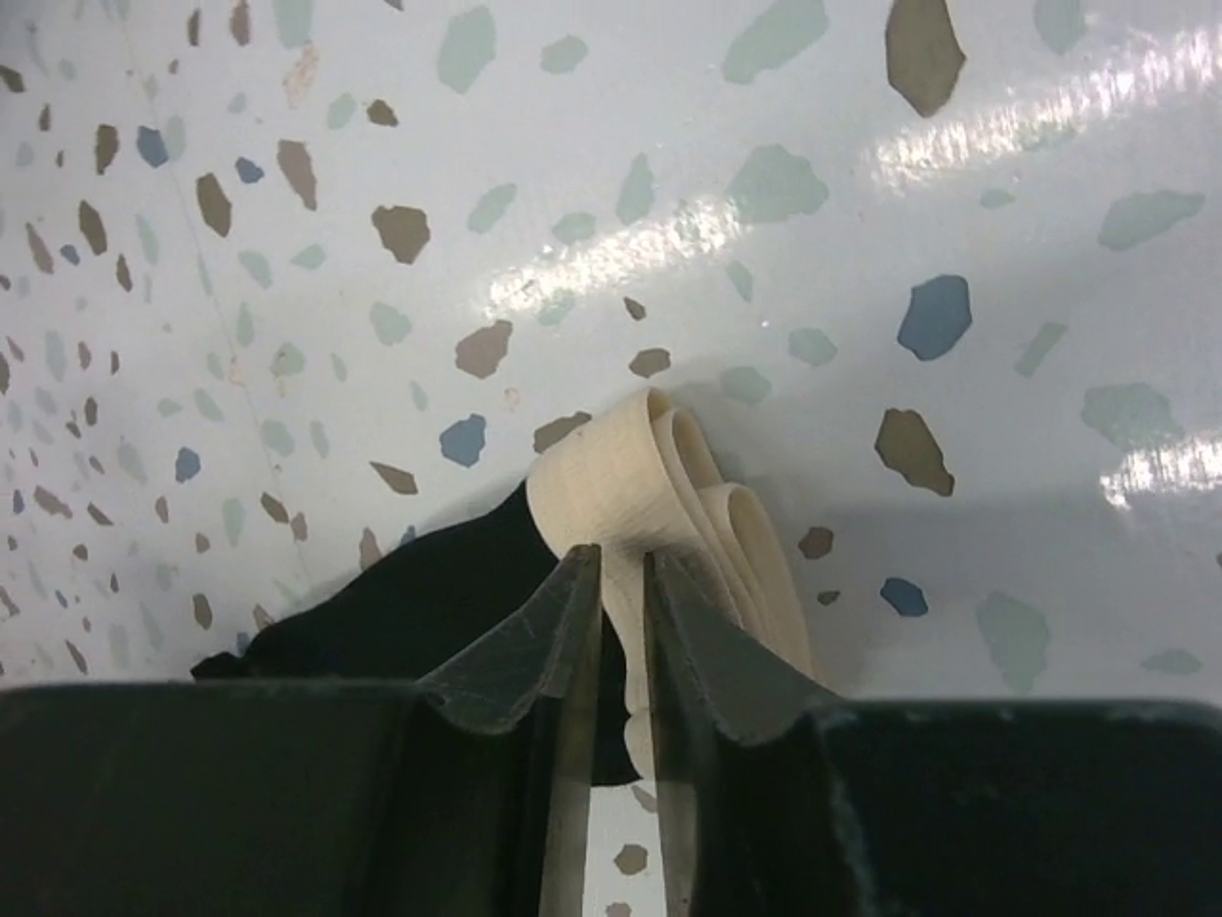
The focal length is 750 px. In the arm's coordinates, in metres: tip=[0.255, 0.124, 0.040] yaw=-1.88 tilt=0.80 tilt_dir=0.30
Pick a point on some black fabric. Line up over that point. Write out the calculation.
Black fabric: at (455, 581)
Going straight down, the gripper lands at: (628, 555)
Error right in the image: about -0.066 m
Error up in the image: about -0.027 m
Image right, in the arm's axes = (cos(yaw), sin(yaw)) = (cos(-1.88), sin(-1.88)) = (-0.304, -0.953)
Image up, in the arm's axes = (-sin(yaw), cos(yaw)) = (0.953, -0.304)
Move = error right * image right + error up * image up = -0.066 * (-0.304, -0.953) + (-0.027) * (0.953, -0.304) = (-0.006, 0.071) m
Goal = tip + move = (0.255, 0.124) + (-0.006, 0.071) = (0.249, 0.195) m
Length of the move = sqrt((-0.006)^2 + 0.071^2) = 0.071 m
Already lined up (within 0.02 m)? 0.071 >= 0.02, so no
